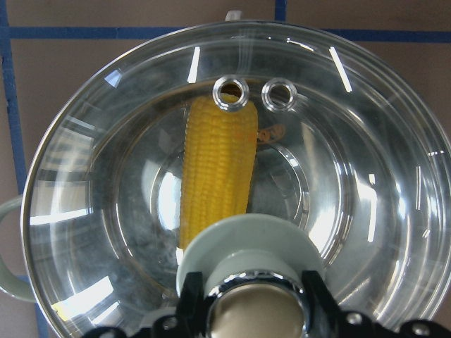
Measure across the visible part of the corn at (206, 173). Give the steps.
Real size ≈ 4.9 cm
Edges: (182, 171), (251, 177)
Size in pixels = √((251 - 182)² + (177 - 171)²) = 69 px
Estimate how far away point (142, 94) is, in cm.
17.3
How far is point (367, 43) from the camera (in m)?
0.294
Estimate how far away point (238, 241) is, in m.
0.146
